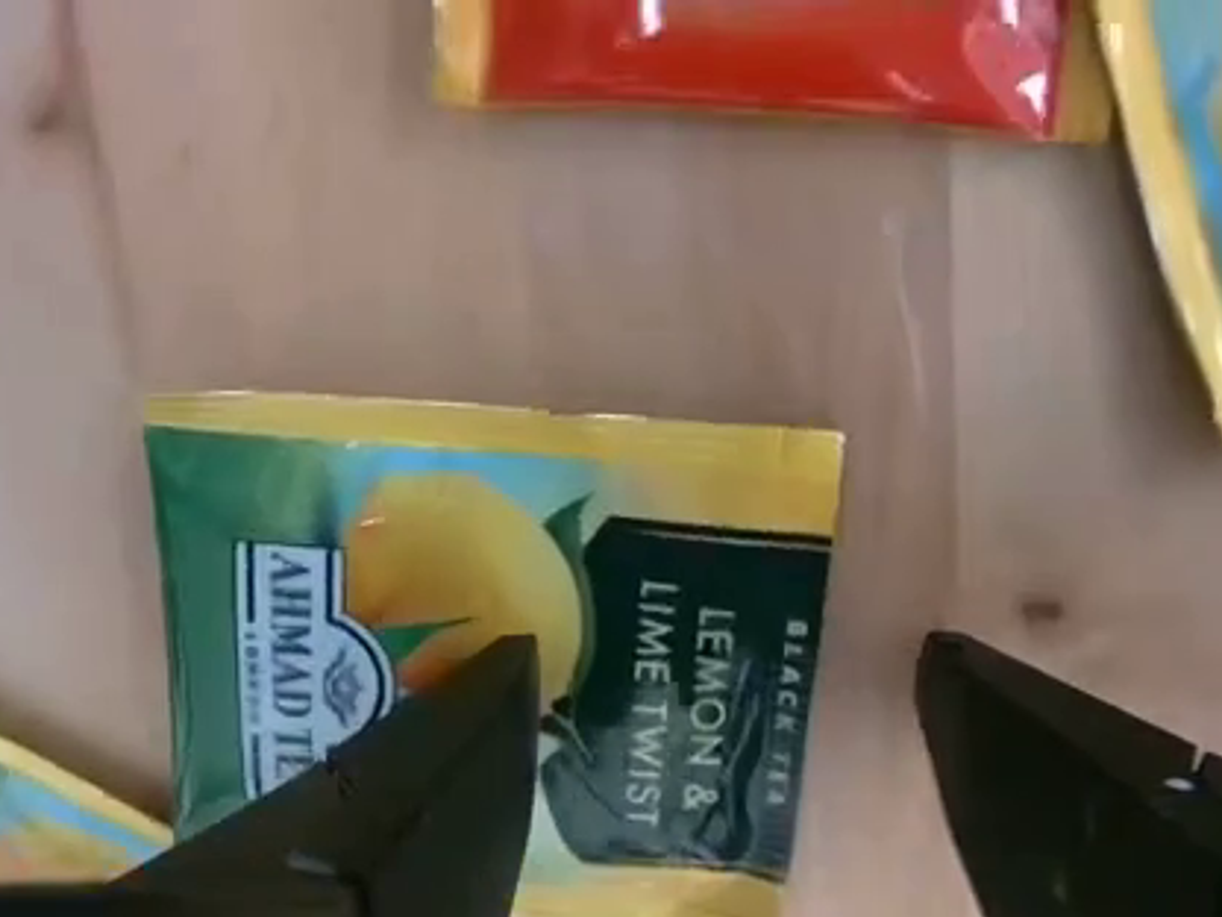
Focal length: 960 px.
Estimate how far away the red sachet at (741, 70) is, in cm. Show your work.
Actual size: about 6.3 cm
Edge pixels: (436, 70), (1097, 70)
Apparent size = 1097 - 436 = 661 px
Distance from the camera = focal length * actual size / apparent size = 960 * 6.3 / 661 = 9.1 cm
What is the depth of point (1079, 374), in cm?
9.9
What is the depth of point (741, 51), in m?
0.090
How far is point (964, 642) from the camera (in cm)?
10.2
